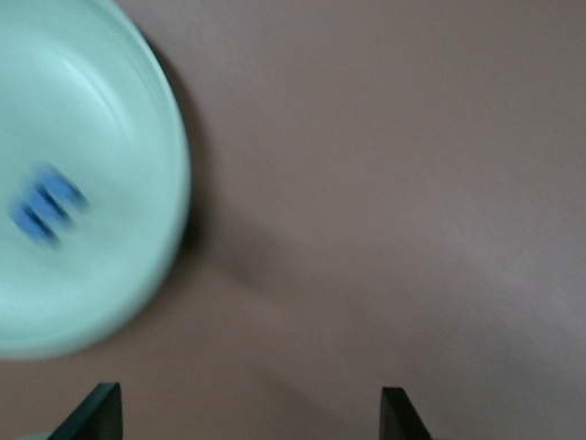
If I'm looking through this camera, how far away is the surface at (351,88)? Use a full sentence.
Seen from the camera, the surface at (351,88) lies at a depth of 234 mm.
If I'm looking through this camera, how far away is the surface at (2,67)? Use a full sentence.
Seen from the camera, the surface at (2,67) lies at a depth of 232 mm.
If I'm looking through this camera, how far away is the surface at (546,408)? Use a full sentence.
Seen from the camera, the surface at (546,408) lies at a depth of 254 mm.
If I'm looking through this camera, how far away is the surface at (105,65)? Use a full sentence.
Seen from the camera, the surface at (105,65) lies at a depth of 229 mm.
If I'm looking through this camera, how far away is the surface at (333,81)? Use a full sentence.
Seen from the camera, the surface at (333,81) lies at a depth of 234 mm.
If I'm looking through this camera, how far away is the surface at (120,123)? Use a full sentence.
Seen from the camera, the surface at (120,123) lies at a depth of 233 mm.
